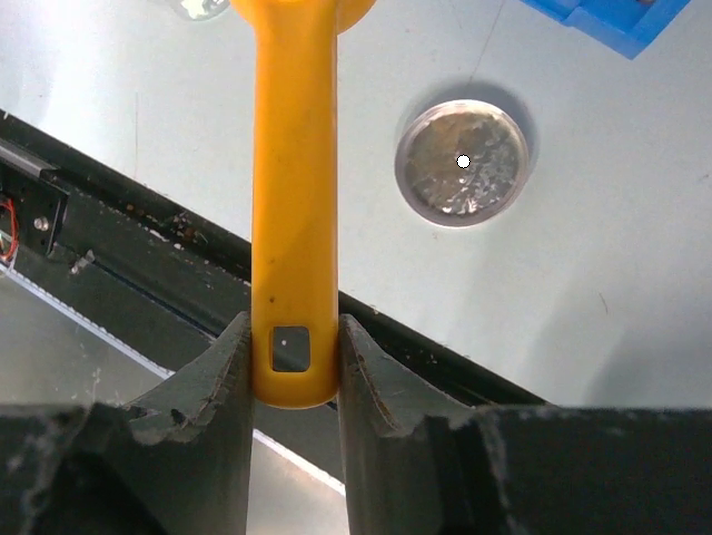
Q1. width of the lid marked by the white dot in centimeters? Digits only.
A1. 8.8

